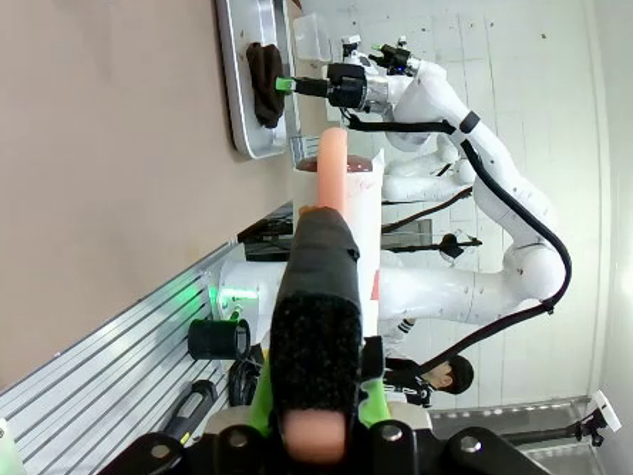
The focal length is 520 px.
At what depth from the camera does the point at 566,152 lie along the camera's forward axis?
373.5 cm

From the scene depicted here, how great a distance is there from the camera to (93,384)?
2.061 ft

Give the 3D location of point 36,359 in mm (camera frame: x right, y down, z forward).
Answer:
(-222, 100, 364)

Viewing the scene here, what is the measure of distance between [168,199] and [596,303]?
4.317 m

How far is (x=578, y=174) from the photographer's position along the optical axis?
375.4 cm

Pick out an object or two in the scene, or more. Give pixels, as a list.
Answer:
- slim peach-coloured stick (333, 165)

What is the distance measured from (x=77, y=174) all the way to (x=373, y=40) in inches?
151.17

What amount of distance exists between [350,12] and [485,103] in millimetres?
1294

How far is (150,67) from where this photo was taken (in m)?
0.570

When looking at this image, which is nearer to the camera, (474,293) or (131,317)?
(131,317)

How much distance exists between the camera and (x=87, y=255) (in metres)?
0.445

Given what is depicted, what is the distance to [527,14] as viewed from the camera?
3.528 meters

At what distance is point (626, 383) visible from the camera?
11.087ft

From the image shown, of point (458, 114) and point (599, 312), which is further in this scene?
point (599, 312)

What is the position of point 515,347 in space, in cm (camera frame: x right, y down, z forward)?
(176.8, 98.4, 429.9)

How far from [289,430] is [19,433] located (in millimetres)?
524

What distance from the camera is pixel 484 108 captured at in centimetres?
382.3
